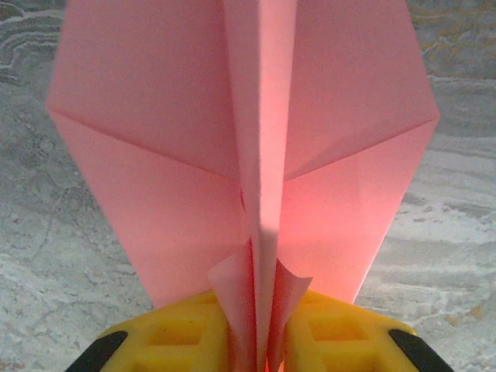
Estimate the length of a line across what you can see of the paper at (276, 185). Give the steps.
True size: about 9.3 cm
Opposite edges: (89, 185), (407, 185)
Size in the image = 407 - 89 = 318 px
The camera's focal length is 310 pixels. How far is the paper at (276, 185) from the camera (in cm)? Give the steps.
Distance from the camera = focal length * true size / size in the image = 310 * 9.3 / 318 = 9.1 cm
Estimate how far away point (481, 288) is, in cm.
9.3
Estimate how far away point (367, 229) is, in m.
0.090
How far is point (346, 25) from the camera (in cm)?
8.2
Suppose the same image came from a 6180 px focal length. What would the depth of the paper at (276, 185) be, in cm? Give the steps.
Distance from the camera = focal length * true size / size in the image = 6180 * 9.3 / 318 = 180.7 cm
